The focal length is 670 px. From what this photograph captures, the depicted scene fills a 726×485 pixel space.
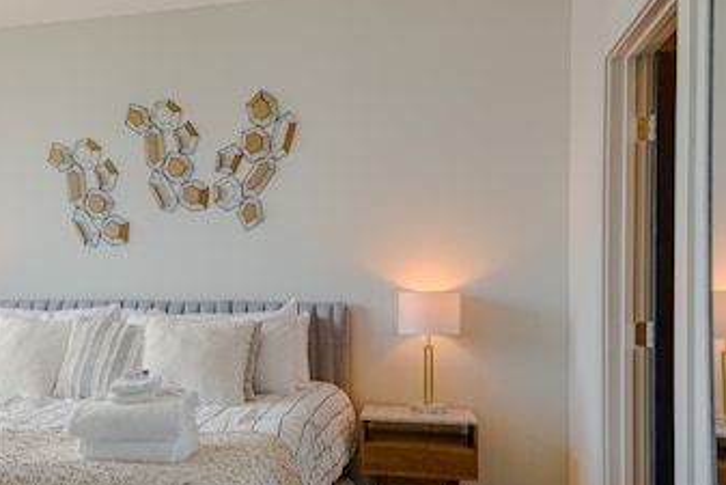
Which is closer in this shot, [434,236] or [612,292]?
[612,292]

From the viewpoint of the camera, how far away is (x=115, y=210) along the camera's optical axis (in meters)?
3.76

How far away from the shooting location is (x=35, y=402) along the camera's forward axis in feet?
8.66

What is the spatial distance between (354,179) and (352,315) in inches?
28.6

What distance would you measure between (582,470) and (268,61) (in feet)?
8.50

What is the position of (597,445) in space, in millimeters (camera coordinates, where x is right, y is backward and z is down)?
(921, -2860, 826)

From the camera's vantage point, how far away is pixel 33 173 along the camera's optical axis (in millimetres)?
3829

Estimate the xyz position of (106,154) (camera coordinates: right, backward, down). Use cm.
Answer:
(-151, -379, -53)

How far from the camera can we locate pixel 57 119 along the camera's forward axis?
385 cm

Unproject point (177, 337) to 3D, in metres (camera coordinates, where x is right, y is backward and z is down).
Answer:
(-0.83, -2.88, 0.42)

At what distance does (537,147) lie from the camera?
11.9 ft

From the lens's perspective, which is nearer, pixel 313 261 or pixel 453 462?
pixel 453 462

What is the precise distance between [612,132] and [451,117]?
3.15 feet

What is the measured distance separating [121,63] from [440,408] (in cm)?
263

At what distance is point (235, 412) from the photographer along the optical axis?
8.14 feet

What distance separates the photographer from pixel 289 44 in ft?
12.4

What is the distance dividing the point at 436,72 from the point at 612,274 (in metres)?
1.46

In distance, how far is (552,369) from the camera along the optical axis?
3.52 meters

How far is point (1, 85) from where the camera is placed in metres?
3.89

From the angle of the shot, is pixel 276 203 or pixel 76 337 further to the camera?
pixel 276 203

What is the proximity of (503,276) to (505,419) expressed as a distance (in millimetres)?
719
